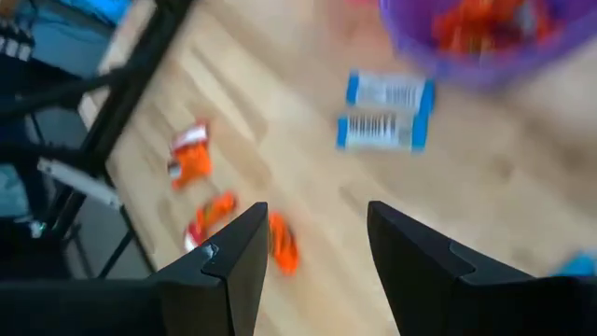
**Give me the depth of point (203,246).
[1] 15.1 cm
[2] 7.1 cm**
2

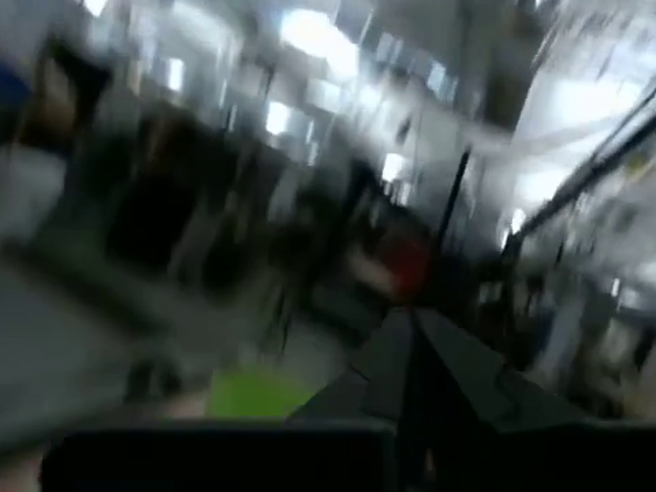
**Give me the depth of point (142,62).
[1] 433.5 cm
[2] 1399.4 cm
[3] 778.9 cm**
1

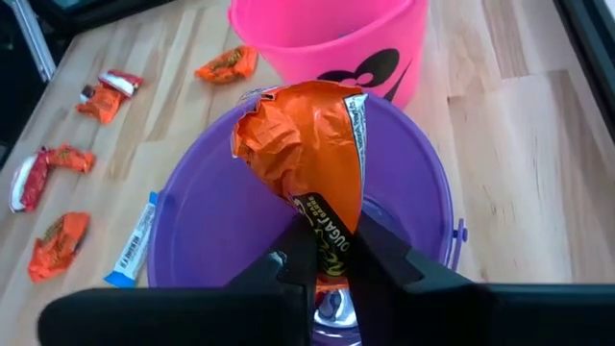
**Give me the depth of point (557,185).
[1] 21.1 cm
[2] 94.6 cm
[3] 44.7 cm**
1

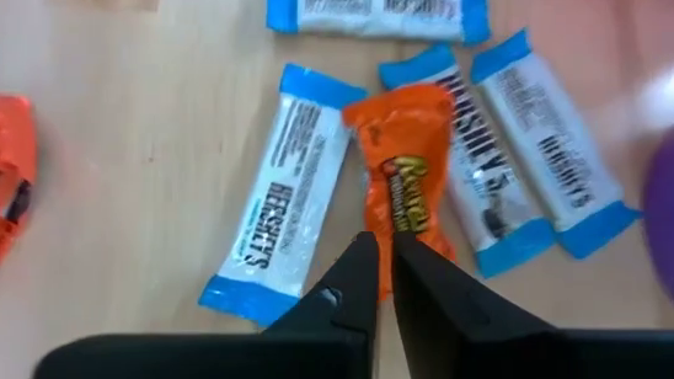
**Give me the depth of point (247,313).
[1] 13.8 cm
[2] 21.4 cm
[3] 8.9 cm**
1

